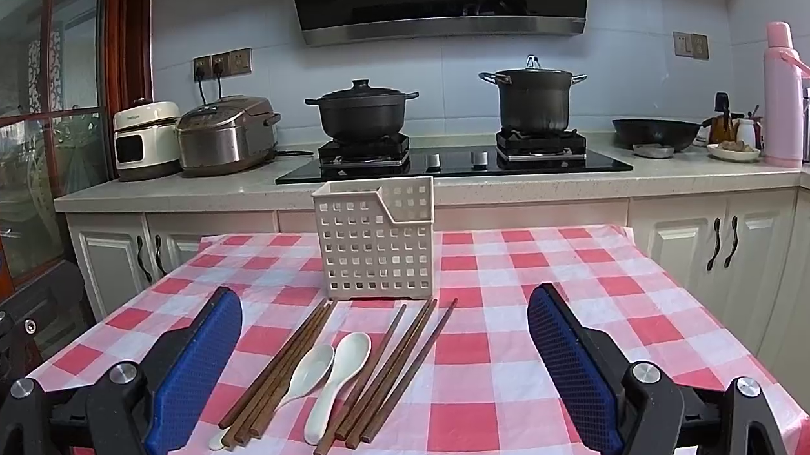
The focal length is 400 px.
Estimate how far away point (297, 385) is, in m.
0.339
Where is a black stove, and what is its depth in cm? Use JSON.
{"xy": [517, 153], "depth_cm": 93.3}
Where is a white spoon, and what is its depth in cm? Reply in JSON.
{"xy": [352, 351], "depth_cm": 37.8}
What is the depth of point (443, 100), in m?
1.298
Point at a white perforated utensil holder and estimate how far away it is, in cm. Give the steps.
Location: (377, 222)
Edges: (319, 239), (432, 237)
Apparent size = sqrt((432 - 319)^2 + (239 - 237)^2) = 113 px
Physical size ≈ 14.2 cm
Distance from the camera = focal length * physical size / apparent size = 400 * 14.2 / 113 = 50.3 cm
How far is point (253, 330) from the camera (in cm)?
44.7
